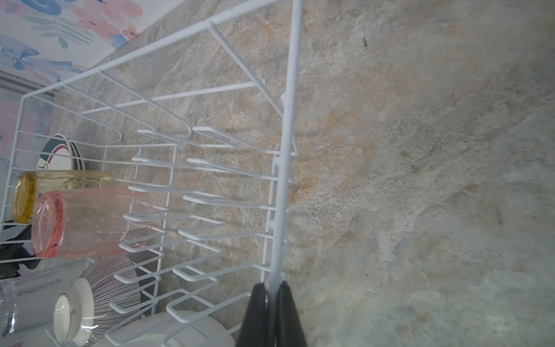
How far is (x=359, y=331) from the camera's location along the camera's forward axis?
0.572 ft

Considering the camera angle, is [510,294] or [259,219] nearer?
[510,294]

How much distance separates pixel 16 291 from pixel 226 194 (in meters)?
0.297

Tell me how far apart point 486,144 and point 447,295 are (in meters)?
0.101

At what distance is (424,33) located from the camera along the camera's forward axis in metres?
0.177

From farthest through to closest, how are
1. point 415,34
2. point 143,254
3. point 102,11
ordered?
point 102,11, point 143,254, point 415,34

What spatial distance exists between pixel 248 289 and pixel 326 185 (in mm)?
132

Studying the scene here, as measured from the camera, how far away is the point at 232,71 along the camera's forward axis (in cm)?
27.2

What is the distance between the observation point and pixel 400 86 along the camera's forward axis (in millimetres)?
181

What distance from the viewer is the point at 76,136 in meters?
0.481

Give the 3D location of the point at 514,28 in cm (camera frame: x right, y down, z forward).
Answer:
(16.0, -9.2, 15.3)

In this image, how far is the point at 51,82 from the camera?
579mm

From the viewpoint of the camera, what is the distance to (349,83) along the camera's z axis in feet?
0.660

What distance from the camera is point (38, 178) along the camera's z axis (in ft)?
0.885

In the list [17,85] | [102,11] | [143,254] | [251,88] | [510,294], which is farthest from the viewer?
[17,85]

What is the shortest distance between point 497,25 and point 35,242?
17.35 inches

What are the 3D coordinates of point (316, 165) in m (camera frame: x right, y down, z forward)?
(0.036, -0.007, 0.207)

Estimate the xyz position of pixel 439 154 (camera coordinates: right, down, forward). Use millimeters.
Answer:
(119, -13, 163)

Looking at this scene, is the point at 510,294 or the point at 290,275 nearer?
the point at 510,294

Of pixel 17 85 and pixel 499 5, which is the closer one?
pixel 499 5

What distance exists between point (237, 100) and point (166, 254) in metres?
0.217

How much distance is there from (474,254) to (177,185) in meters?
0.311

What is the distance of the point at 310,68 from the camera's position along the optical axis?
0.222m
